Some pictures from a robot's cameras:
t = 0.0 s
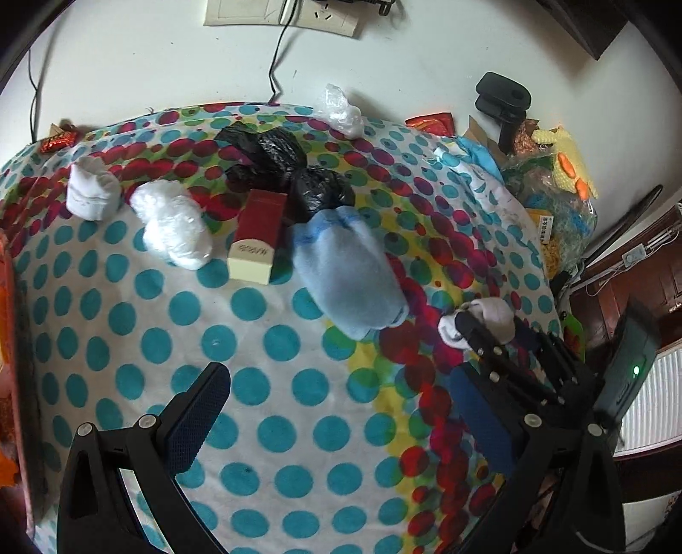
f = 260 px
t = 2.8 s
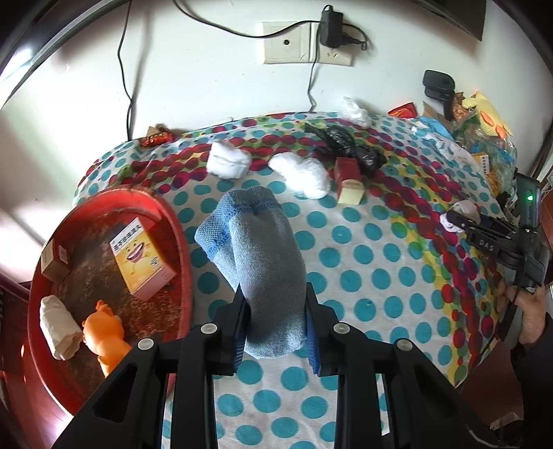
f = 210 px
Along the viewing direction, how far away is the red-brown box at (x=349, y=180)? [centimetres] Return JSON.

{"result_cm": 24.8}

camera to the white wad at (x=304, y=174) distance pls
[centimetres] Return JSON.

{"result_cm": 24.1}

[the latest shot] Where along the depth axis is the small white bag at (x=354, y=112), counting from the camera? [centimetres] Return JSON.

{"result_cm": 34.7}

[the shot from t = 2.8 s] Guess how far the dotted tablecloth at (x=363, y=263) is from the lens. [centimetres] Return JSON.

{"result_cm": 22.2}

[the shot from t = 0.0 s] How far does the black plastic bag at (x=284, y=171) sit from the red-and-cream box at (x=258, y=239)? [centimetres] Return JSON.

{"result_cm": 7.9}

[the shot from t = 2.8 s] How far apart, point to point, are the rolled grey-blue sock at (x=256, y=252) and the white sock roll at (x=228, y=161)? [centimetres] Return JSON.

{"result_cm": 18.9}

